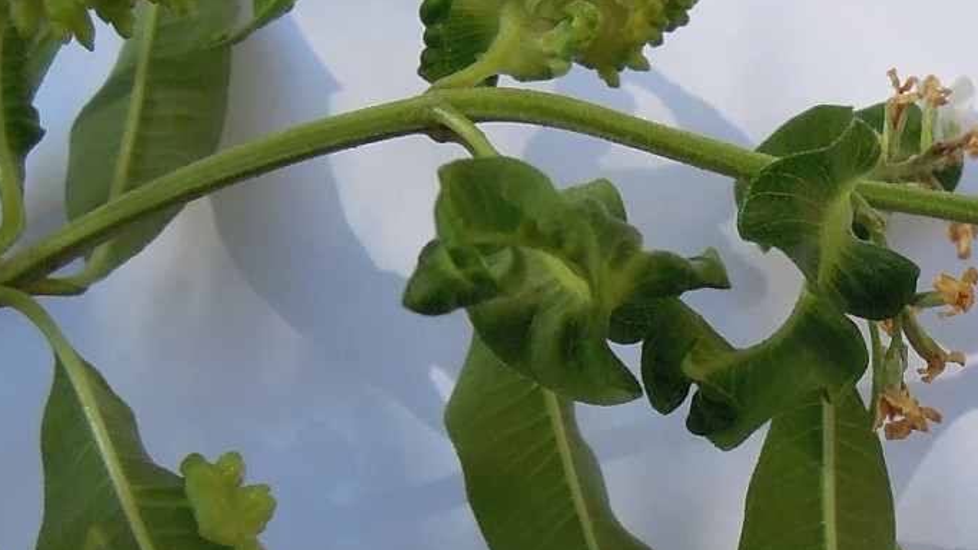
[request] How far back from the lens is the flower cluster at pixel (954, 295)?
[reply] 0.196 metres
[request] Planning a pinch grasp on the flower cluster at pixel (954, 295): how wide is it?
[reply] 0.012 metres
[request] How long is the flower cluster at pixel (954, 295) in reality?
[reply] 0.036 metres
